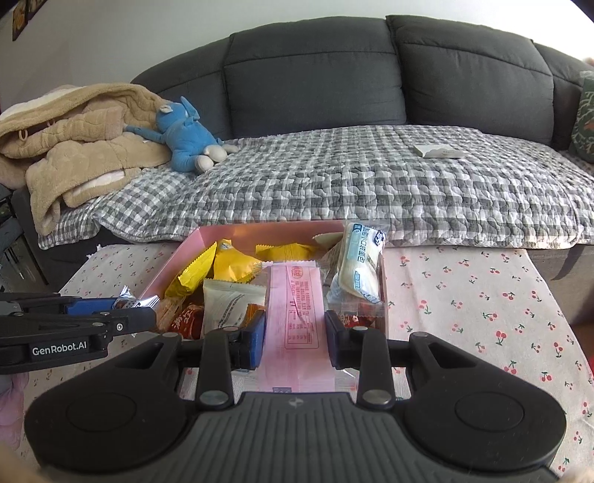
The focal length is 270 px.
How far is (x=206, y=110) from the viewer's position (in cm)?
81.5

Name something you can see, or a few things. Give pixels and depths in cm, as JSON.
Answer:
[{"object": "cherry-print tablecloth", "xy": [482, 297], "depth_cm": 24.7}, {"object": "long pink snack bar", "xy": [297, 316], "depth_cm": 13.2}, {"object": "white bread pack", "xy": [360, 268], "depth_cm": 22.2}]

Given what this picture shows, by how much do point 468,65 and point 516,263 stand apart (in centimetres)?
68.1

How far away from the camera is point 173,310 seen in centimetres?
25.1

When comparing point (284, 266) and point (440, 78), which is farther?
point (440, 78)

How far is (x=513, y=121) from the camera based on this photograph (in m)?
0.571

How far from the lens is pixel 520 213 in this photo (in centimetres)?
29.0

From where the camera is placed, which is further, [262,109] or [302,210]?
[262,109]

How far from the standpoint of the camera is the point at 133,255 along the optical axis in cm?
43.7

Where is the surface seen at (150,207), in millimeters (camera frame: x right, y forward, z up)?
(-303, 524, 96)

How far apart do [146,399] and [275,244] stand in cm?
31.5

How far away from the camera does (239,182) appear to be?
45.5cm

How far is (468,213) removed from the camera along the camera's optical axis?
1.017ft

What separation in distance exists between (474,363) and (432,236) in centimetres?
28.8

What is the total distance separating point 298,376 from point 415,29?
98.4 cm

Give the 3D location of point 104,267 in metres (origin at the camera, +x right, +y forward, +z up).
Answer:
(-0.345, 0.417, -0.028)

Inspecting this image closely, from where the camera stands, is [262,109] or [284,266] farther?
[262,109]

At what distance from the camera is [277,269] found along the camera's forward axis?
0.503 feet
